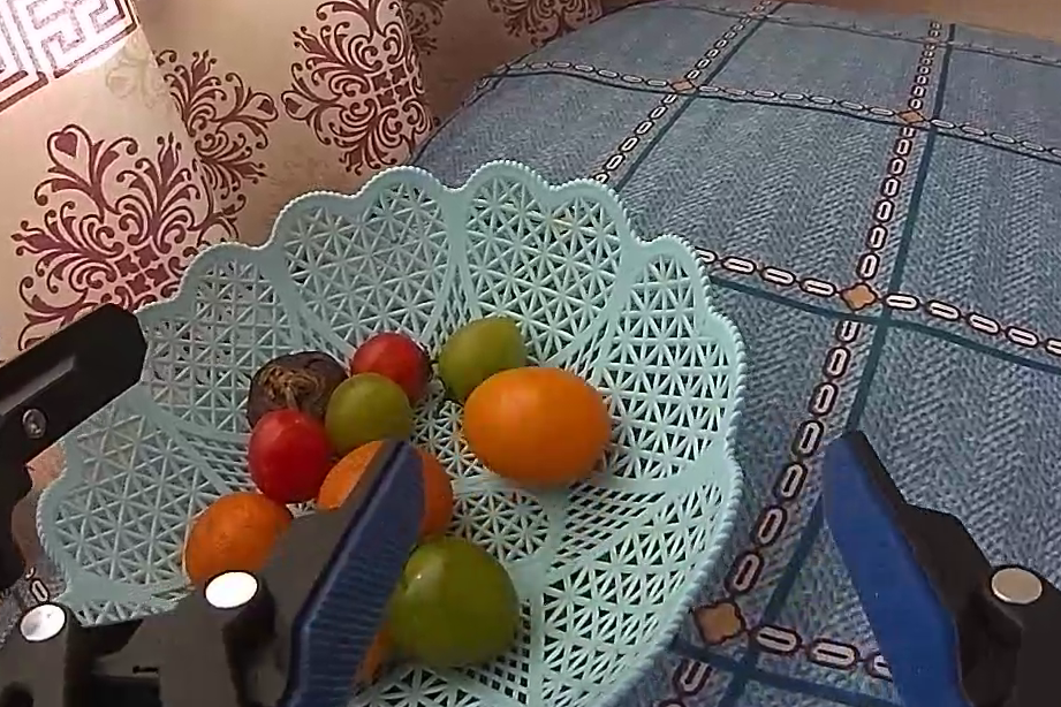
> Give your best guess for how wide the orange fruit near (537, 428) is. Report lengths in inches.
1.6 inches
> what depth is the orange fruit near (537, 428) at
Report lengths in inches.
7.3 inches
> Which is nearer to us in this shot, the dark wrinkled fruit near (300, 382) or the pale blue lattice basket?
the pale blue lattice basket
